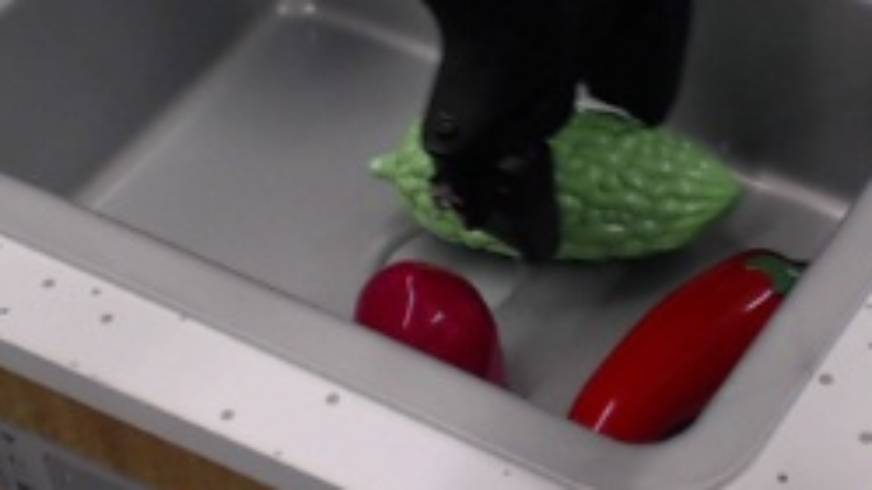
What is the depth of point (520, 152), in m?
0.500
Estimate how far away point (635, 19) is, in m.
0.543
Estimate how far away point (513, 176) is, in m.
0.496
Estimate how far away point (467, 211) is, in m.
0.503
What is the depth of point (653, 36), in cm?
54.5
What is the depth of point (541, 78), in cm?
49.3
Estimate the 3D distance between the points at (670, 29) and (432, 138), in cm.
8.2
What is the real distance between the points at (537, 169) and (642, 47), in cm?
6.4
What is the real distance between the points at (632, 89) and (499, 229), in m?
0.058
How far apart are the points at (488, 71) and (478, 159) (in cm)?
2.1
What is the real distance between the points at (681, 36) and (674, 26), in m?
0.009
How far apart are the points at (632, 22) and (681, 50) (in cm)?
1.6
